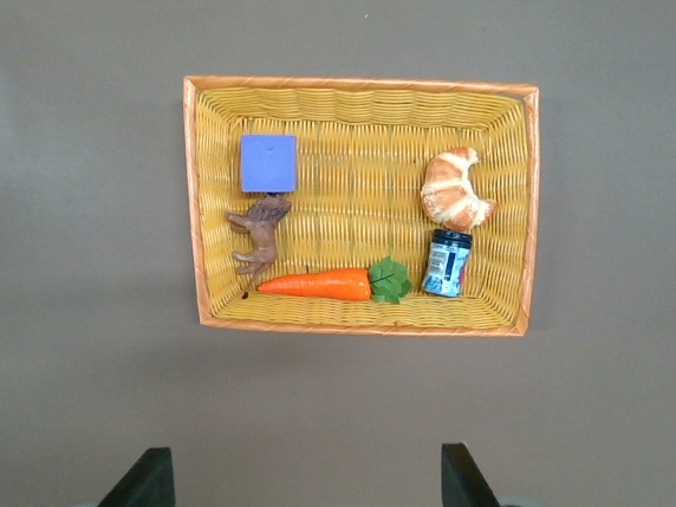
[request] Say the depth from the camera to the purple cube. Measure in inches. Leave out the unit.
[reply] 19.7
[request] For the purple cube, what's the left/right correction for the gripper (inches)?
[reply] left 2.5
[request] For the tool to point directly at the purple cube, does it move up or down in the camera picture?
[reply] up
